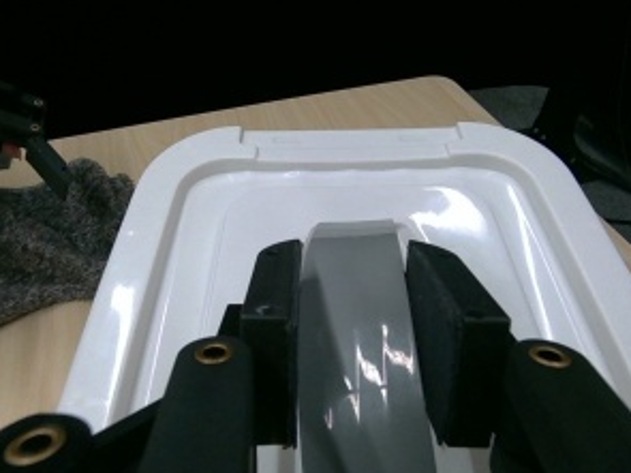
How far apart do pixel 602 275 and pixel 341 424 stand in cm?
10.6

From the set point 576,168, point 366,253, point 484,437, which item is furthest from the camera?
point 576,168

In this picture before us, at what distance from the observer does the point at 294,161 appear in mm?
190

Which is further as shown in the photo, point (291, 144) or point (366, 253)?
point (291, 144)

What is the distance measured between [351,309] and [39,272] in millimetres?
323

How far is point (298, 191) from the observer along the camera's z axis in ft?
0.613

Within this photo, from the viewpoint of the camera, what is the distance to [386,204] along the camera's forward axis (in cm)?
18.3

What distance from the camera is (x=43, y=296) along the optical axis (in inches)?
13.04

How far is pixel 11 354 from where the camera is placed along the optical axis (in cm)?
31.3

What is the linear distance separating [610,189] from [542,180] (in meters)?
1.563

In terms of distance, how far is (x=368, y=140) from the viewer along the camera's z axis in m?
0.198

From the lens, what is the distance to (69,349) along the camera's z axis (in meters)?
0.316

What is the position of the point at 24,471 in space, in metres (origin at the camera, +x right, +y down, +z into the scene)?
(-0.031, 0.025, 0.049)

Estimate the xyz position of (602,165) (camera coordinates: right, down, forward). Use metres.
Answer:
(0.905, -0.224, 1.479)

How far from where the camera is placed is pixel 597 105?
1.430 meters

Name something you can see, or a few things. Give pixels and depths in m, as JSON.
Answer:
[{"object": "grey fuzzy sock", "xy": [3, 253], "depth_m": 0.328}, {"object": "white lid", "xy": [176, 234], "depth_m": 0.171}]

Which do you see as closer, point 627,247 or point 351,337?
point 351,337

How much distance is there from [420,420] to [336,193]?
12.0cm
